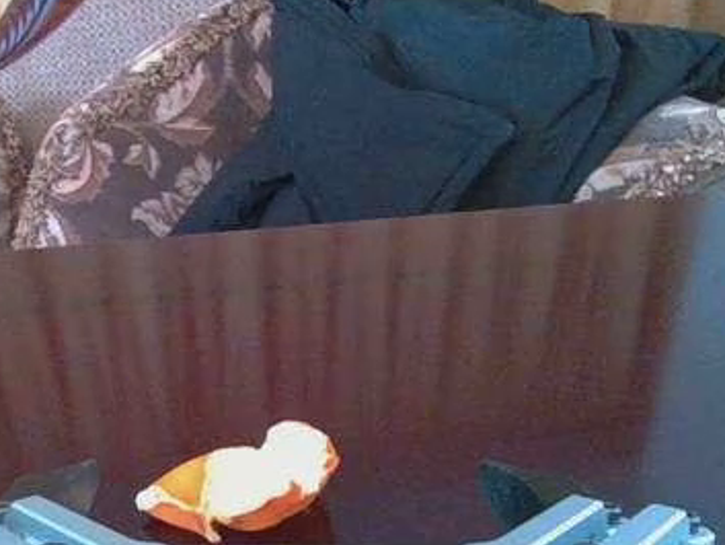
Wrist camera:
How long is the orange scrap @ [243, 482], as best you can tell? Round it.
Approx. 5 centimetres.

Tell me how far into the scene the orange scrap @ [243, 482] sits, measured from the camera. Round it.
Approx. 22 centimetres.

